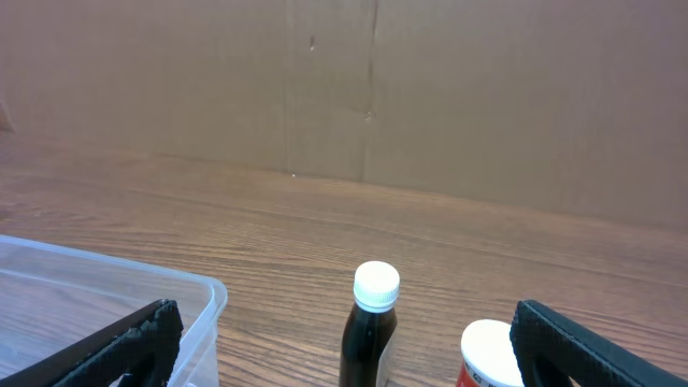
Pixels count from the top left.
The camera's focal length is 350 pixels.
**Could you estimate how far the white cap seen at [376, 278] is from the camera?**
17.6 cm

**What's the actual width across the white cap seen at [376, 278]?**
2.2 cm

